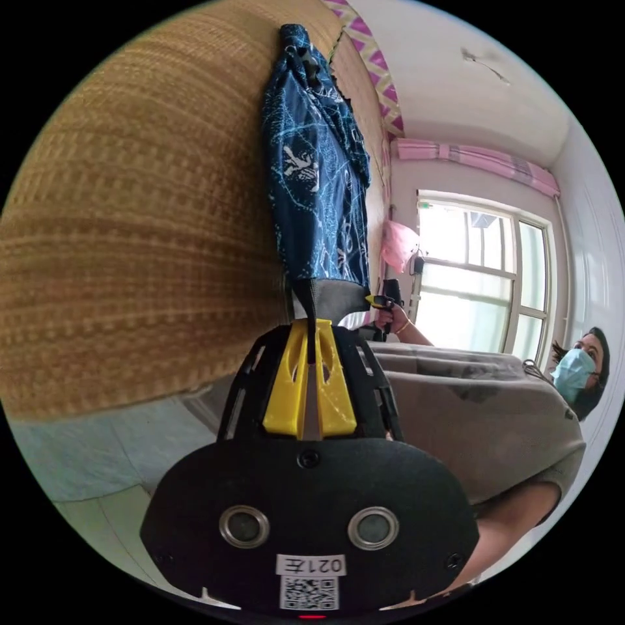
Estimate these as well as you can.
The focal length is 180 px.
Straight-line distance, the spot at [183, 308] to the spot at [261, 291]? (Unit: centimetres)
8.2

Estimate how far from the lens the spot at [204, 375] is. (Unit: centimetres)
12.7

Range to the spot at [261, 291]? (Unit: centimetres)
17.9

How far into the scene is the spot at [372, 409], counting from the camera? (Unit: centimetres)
6.7

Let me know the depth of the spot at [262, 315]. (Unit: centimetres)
18.4

